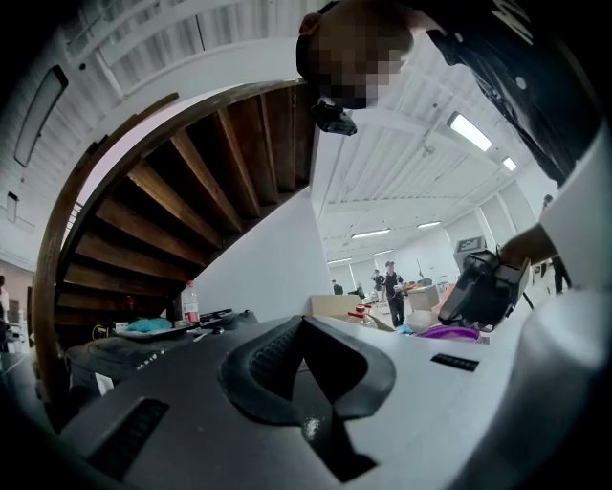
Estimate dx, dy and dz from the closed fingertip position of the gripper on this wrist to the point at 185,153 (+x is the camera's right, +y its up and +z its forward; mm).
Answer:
(-626, 536, 449)

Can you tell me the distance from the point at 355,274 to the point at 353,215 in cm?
272.1

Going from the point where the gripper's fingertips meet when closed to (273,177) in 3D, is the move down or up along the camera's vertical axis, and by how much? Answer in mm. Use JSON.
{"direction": "up", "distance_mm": 682}

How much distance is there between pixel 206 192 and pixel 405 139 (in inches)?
87.58

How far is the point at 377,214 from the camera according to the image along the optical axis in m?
3.145

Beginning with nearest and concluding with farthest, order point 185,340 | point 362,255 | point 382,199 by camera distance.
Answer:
1. point 185,340
2. point 382,199
3. point 362,255

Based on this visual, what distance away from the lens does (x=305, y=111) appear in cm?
94.0

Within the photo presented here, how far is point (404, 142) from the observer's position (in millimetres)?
1364

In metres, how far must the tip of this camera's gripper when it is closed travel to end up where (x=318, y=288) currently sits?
1.489

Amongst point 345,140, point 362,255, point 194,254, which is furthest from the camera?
point 362,255

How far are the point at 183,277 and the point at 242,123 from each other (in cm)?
151.3

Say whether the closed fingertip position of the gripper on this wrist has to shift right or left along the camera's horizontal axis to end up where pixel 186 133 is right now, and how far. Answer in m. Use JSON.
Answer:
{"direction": "left", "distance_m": 0.637}

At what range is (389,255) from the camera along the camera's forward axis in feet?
16.388

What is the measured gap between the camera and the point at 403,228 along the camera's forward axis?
3.894 meters

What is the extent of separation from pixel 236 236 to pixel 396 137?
2227 millimetres

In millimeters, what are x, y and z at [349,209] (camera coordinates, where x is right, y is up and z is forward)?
(888, 668, 2583)

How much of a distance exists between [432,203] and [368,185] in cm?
240.3

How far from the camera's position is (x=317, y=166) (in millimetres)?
1383

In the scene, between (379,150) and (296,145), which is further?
(379,150)

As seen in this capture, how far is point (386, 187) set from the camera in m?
2.271

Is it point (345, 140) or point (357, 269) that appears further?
point (357, 269)

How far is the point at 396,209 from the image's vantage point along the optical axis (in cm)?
298.8

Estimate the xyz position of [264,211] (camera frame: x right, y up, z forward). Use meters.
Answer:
(-0.439, 0.395, 1.631)

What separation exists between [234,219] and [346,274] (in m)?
4.764

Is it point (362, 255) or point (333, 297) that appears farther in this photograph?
point (362, 255)

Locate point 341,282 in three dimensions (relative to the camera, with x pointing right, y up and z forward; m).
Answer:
(1.473, -1.412, 5.134)

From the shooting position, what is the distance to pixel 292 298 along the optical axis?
1.456 metres
